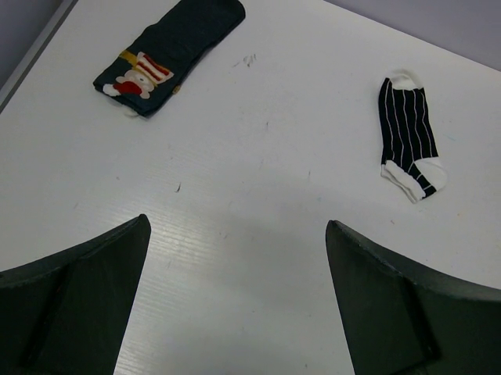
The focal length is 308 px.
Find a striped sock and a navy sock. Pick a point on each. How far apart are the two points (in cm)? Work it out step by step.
Striped sock: pixel (409, 139), depth ≈ 43.7 cm
Navy sock: pixel (168, 55), depth ≈ 40.1 cm
Difference across the image ≈ 35.2 cm
Depth difference = 43.7 - 40.1 = 3.6 cm
Distance = √(difference across the image² + depth difference²) = √(35.2² + 3.6²) = 35.4 cm
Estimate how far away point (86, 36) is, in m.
0.399
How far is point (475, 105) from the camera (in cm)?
49.5
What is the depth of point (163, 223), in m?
0.346
